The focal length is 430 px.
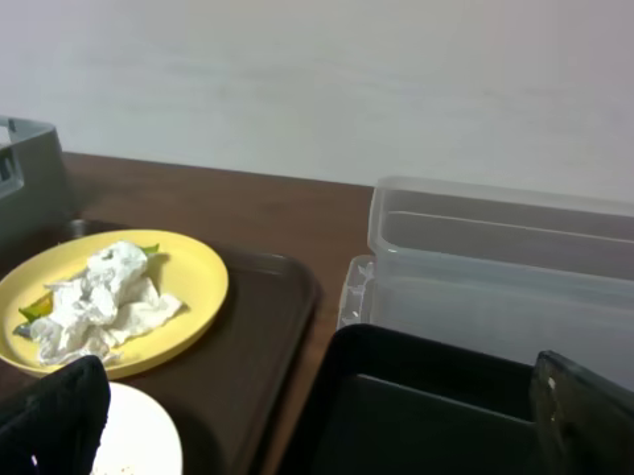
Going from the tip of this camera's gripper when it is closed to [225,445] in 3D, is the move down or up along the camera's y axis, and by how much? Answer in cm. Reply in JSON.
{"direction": "down", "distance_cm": 9.1}

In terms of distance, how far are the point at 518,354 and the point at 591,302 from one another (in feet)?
0.43

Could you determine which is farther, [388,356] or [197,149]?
[197,149]

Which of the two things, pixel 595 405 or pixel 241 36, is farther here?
pixel 241 36

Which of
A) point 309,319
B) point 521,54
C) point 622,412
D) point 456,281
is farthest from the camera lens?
point 521,54

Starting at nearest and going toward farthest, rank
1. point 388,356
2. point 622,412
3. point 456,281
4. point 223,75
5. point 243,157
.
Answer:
point 622,412 → point 388,356 → point 456,281 → point 223,75 → point 243,157

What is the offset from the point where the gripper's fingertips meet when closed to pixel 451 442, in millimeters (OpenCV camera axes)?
(86, 94, 174)

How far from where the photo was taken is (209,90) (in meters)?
0.58

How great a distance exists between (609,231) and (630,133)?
250 mm

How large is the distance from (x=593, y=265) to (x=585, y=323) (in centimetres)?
5.5

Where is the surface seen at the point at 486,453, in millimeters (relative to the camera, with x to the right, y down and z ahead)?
(104, 133, 264)

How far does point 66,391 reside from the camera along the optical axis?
8.0 centimetres

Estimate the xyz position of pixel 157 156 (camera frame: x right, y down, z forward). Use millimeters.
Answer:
(-240, -122, 640)

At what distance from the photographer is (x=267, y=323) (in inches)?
13.87

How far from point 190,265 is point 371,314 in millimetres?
172

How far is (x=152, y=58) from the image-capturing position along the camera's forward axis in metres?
0.57

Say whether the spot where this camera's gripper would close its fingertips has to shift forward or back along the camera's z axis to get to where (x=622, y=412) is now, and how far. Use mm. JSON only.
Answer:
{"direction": "back", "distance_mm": 26}

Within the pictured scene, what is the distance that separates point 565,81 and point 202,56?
17.95 inches

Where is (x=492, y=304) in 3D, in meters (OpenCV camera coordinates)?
(0.152, 0.058, 0.375)

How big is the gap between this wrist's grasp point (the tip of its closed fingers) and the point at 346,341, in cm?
20.8

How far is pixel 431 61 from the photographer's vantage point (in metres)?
0.53

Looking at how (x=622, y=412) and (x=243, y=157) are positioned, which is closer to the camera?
(x=622, y=412)

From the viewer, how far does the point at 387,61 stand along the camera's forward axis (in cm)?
53.2

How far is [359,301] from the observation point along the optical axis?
0.38 metres

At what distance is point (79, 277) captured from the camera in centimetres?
35.1

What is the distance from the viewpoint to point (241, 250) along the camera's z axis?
43.2 cm

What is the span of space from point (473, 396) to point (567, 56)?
1.400ft
